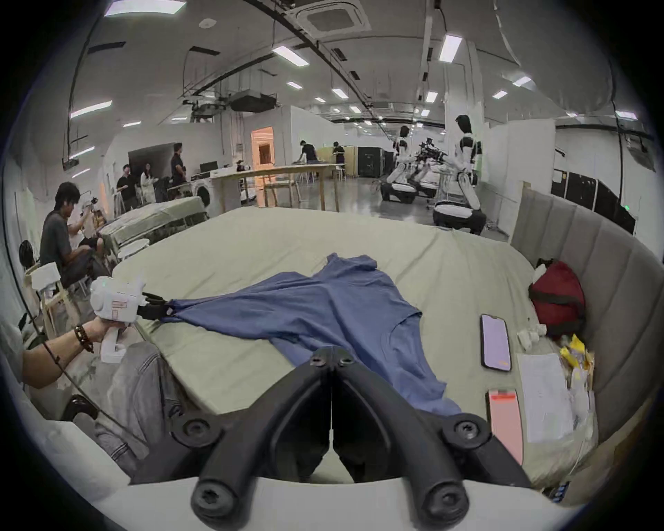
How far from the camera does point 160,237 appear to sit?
58.90 inches

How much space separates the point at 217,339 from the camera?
362mm

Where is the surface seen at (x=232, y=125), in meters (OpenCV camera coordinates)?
(-3.940, -5.541, 5.780)

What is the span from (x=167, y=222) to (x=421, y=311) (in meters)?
2.26

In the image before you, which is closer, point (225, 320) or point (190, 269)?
point (225, 320)

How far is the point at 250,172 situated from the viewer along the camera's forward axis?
6.784ft

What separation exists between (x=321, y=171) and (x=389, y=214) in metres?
1.43

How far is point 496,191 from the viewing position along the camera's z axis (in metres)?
2.33

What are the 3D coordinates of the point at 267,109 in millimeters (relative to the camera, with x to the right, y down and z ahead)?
(-2432, -5917, 5621)

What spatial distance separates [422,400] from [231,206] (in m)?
3.24

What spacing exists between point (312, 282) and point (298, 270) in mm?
86

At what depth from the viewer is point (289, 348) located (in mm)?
355

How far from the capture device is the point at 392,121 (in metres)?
6.60

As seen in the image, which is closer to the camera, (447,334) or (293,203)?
(447,334)

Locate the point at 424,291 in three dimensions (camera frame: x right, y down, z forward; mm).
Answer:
(258, 74, 509)

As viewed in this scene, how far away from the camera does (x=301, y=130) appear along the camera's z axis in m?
6.33

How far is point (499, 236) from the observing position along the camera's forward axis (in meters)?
2.19

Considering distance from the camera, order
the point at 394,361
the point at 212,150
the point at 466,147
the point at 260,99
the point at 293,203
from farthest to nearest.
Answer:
1. the point at 212,150
2. the point at 260,99
3. the point at 293,203
4. the point at 466,147
5. the point at 394,361

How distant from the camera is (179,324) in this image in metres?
0.39

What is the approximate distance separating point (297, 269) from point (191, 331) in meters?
0.36

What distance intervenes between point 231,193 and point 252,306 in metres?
2.87

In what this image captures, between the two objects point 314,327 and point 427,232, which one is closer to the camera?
point 314,327

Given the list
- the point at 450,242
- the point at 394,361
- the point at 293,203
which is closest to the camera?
the point at 394,361
